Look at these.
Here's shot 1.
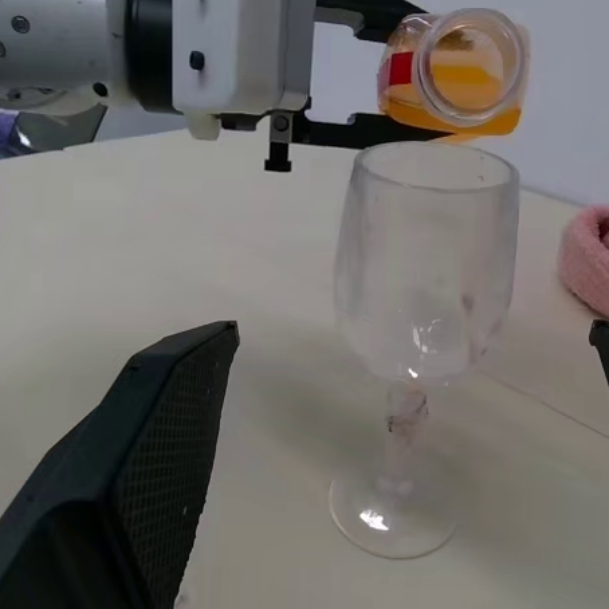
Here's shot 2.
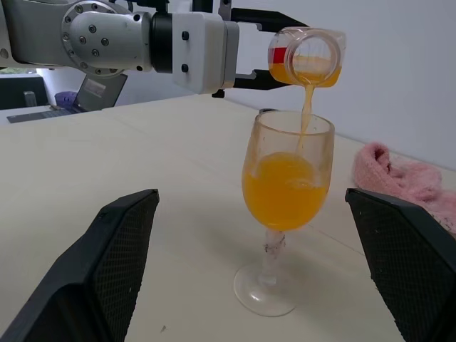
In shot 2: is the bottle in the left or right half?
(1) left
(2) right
(2)
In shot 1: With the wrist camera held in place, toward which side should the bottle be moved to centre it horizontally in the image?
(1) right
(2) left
(2)
